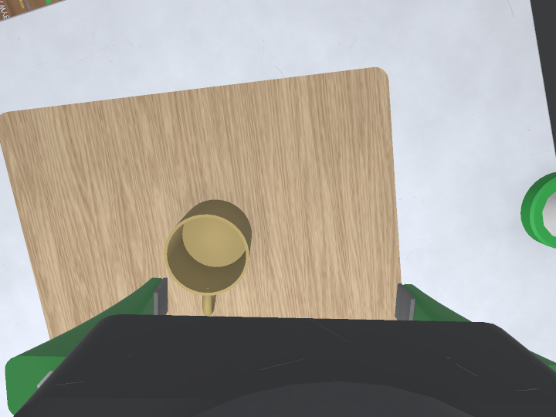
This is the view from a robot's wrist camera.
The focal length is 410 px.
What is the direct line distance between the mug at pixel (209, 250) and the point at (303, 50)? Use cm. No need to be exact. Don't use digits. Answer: twenty-five centimetres
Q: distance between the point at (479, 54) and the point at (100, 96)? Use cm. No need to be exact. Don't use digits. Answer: forty-two centimetres
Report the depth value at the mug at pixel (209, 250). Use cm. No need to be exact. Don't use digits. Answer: forty-eight centimetres
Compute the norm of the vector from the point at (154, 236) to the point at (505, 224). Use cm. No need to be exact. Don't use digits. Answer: forty-two centimetres
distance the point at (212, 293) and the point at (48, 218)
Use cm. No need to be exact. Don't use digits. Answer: twenty-two centimetres
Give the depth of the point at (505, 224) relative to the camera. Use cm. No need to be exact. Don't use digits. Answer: forty-nine centimetres
